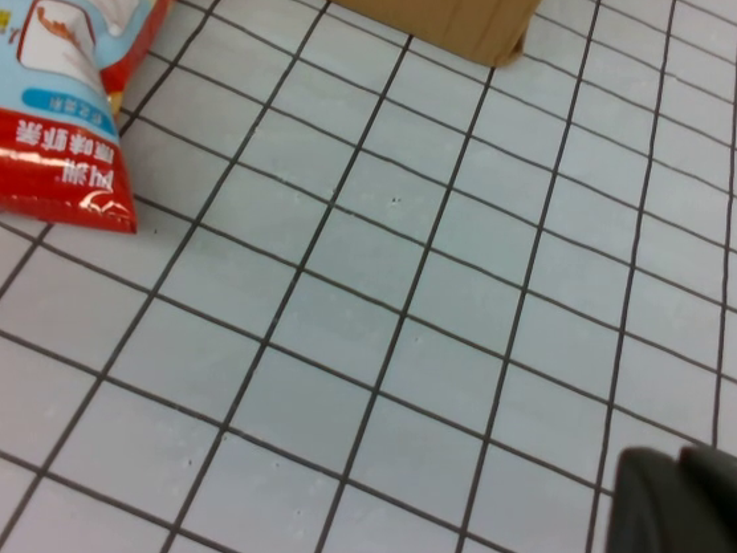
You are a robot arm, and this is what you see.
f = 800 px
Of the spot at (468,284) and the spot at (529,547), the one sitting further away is the spot at (468,284).
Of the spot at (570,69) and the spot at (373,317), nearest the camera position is the spot at (373,317).
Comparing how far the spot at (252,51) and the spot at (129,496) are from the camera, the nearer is the spot at (129,496).
